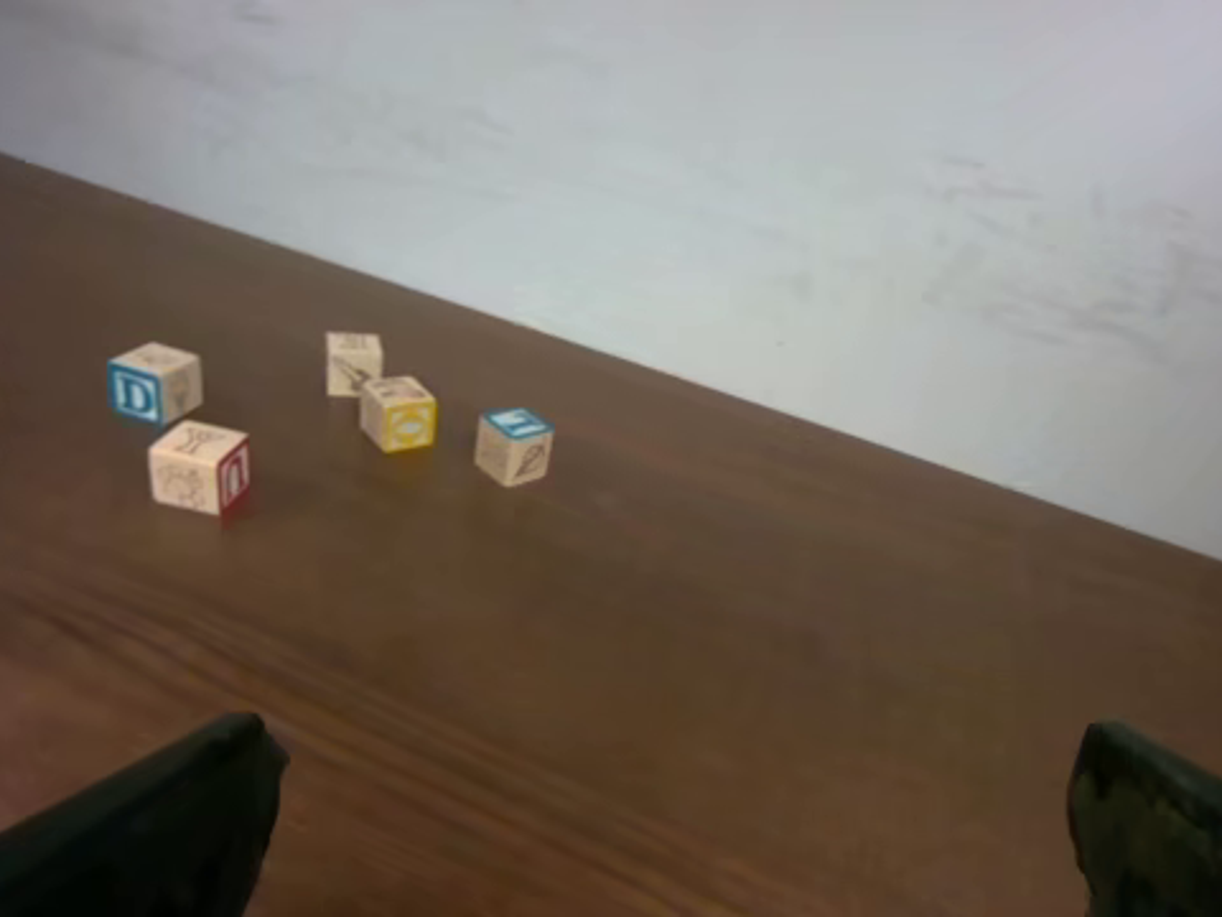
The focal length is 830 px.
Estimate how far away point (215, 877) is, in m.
0.08
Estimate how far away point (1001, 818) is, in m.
0.33
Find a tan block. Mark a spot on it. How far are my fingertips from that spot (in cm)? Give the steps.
Where the fingertips would meet: pixel (668, 759), depth ≈ 9.5 cm
Tan block: pixel (199, 457), depth ≈ 36.7 cm
Forward = object depth − fingertip depth = 36.7 − 9.5 = 27.2 cm
Right of the fingertips ≈ -21.0 cm
Down from the fingertips ≈ -3.4 cm
Straight-line distance = √(forward² + right² + down²) = √(27.2² + (-21.0)² + (-3.4)²) = 34.5 cm
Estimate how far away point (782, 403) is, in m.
0.63
